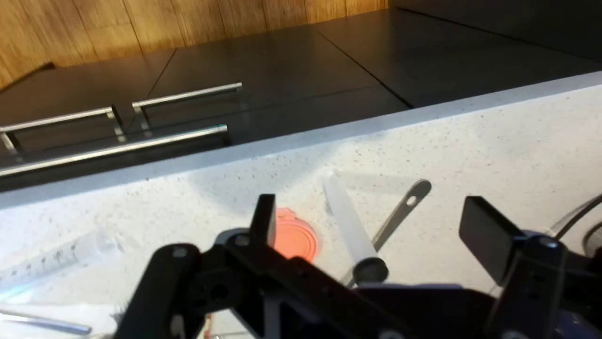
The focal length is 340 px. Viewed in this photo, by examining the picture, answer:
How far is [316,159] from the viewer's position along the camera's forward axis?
0.382 metres

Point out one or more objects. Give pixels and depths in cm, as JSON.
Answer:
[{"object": "coral lid", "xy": [297, 235], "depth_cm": 43.1}, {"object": "black-capped tube", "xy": [348, 216], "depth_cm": 32.5}, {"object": "tabletop", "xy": [518, 141], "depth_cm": 41.5}]

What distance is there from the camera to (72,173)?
0.385 metres

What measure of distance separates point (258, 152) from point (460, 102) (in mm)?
238

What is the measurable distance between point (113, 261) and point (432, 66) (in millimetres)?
527

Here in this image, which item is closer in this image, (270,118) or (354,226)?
(354,226)

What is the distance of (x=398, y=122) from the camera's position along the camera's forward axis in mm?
387

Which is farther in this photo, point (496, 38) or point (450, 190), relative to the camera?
point (496, 38)

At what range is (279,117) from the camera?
459mm

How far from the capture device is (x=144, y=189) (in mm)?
364

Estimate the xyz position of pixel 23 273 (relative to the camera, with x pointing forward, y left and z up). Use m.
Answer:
(0.380, 0.308, -0.113)

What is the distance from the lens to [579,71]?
440 millimetres

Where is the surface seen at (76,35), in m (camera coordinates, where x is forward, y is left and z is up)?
(0.991, 0.650, 0.388)

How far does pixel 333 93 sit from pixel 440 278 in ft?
1.082

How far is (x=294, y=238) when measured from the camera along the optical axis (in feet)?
1.419

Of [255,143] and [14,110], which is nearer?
[255,143]

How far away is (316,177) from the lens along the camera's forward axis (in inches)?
15.51

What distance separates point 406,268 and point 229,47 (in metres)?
0.705
